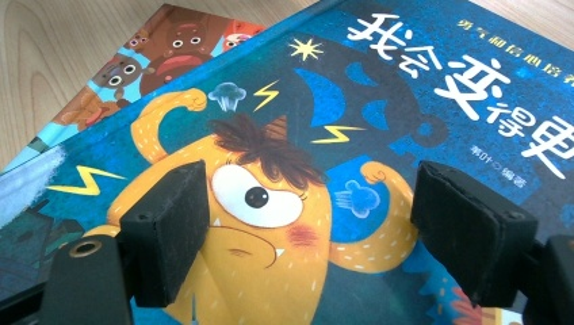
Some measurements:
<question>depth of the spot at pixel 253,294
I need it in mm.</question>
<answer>Around 92 mm.</answer>
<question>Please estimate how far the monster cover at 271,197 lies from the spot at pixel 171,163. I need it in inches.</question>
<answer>Around 1.7 in.</answer>
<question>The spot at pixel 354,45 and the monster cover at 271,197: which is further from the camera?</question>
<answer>The spot at pixel 354,45 is the more distant one.</answer>
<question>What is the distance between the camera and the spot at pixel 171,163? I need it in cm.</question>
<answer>About 11.6 cm.</answer>
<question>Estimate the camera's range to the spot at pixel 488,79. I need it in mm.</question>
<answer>I'd estimate 138 mm.</answer>
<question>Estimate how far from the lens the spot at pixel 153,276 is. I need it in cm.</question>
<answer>Estimated at 6.1 cm.</answer>
